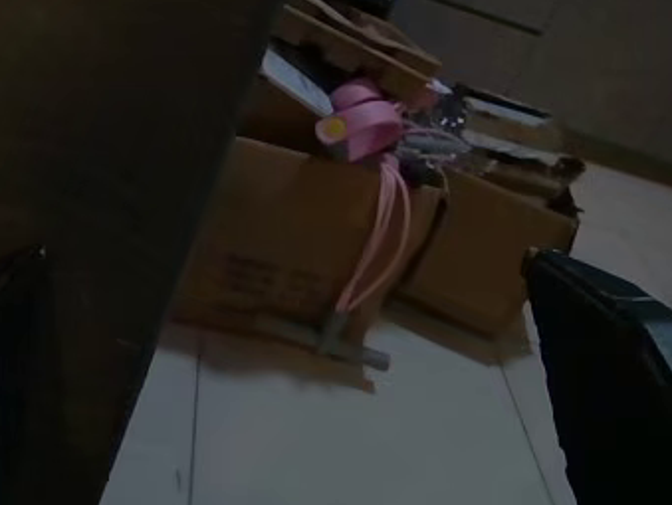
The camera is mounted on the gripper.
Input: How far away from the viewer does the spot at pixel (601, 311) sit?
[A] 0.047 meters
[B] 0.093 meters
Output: B
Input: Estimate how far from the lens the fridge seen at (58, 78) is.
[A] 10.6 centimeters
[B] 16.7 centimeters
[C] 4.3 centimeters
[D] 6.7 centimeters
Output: A
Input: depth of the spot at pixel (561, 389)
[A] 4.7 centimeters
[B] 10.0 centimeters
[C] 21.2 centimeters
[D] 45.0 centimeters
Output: B
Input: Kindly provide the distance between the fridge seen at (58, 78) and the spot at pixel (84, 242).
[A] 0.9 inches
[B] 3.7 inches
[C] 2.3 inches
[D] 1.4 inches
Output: A
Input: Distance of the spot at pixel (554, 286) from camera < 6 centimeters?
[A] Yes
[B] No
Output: B
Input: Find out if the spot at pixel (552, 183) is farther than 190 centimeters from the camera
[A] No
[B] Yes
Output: A
